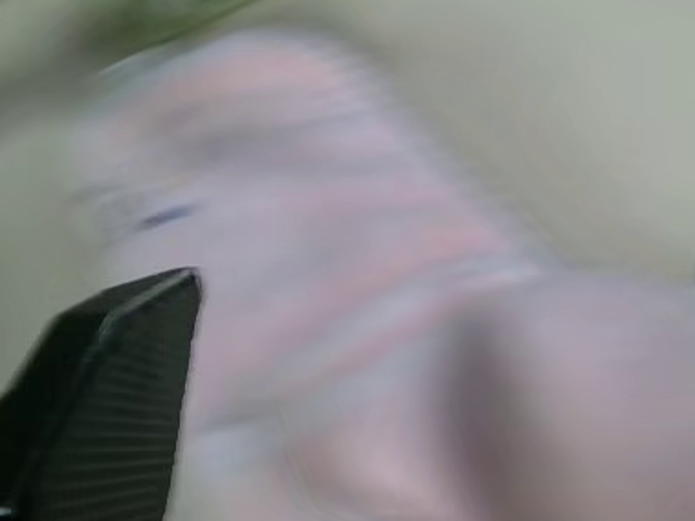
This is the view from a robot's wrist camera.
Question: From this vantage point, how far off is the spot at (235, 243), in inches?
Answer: 10.1

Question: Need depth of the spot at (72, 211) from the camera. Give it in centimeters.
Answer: 29.8

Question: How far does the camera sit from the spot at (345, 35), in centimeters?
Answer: 33.7

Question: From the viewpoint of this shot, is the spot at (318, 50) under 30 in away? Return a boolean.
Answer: true

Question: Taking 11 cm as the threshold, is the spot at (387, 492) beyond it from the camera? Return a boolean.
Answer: true

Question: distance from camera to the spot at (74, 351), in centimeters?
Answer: 7.1

